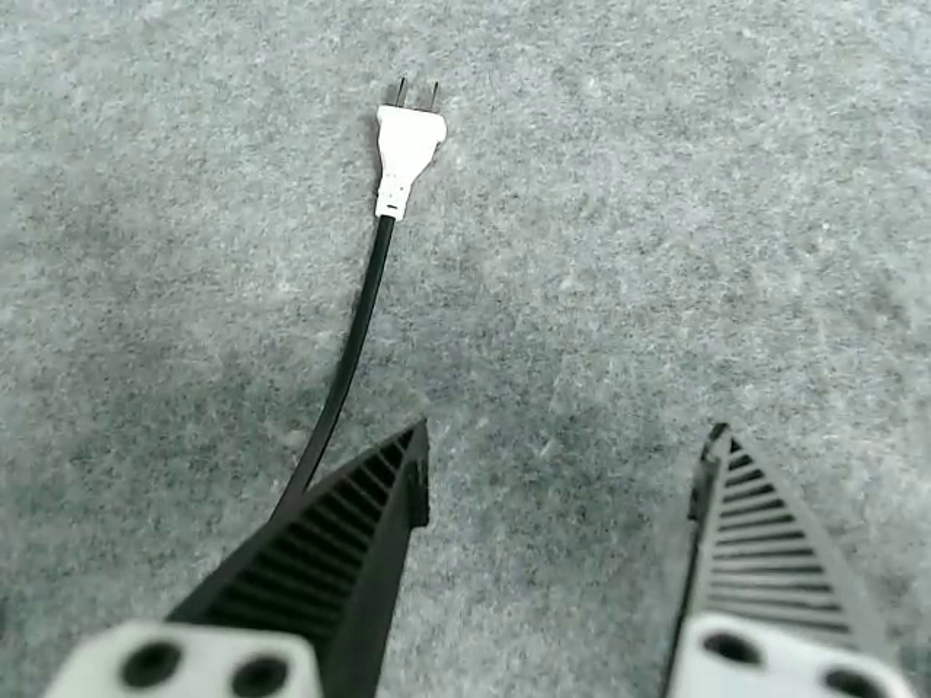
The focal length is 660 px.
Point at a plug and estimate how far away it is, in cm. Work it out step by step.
Position in the image: (412, 134)
Edge pixels: (379, 149), (435, 150)
Size in pixels = sqrt((435 - 379)**2 + (150 - 149)**2) = 56 px
Physical size ~ 1.9 cm
Distance = focal length * physical size / size in pixels = 660 * 1.9 / 56 = 22.4 cm
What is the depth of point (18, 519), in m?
0.21
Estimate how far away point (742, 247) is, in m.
0.22
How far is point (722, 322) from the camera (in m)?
0.21
